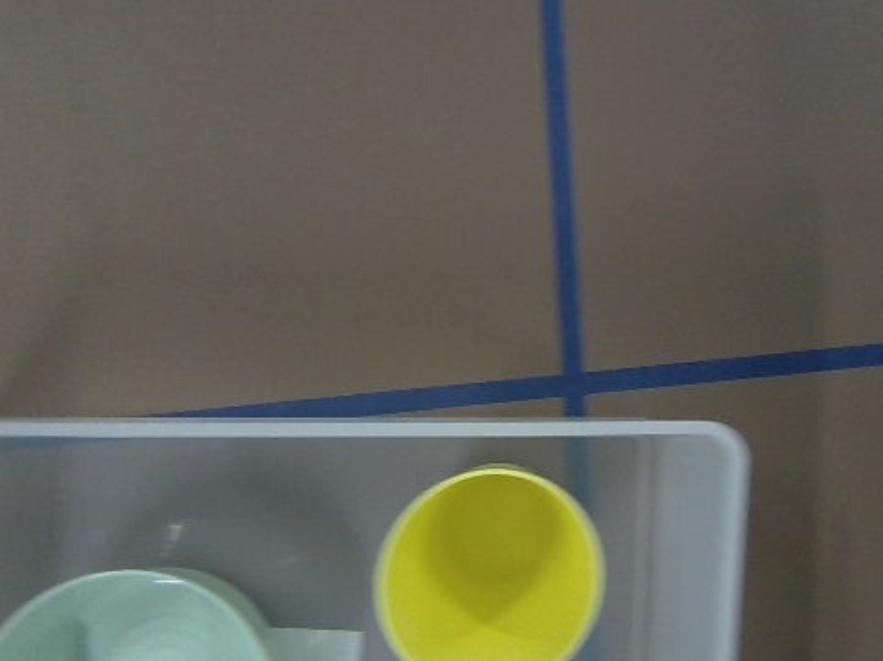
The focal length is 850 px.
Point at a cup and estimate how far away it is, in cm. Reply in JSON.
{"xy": [488, 577], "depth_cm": 35.5}
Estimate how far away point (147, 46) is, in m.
0.389
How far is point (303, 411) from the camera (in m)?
0.384
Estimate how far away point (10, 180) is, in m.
0.384
